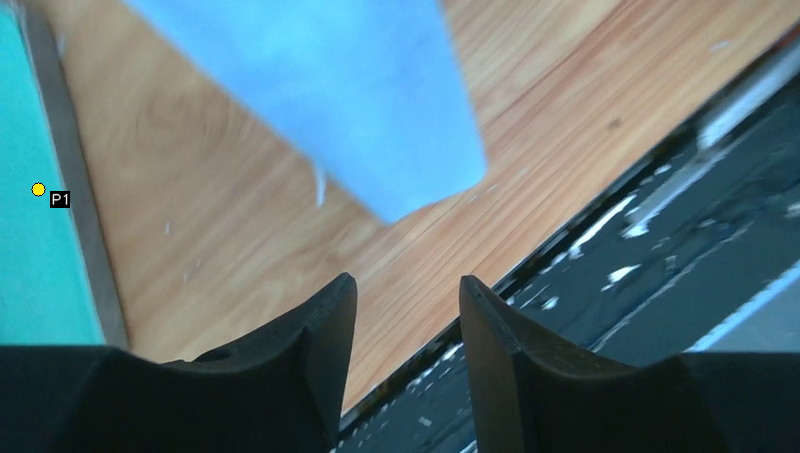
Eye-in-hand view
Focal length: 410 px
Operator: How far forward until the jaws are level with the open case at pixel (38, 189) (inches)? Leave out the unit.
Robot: 1.5
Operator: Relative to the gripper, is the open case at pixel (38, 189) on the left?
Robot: Yes
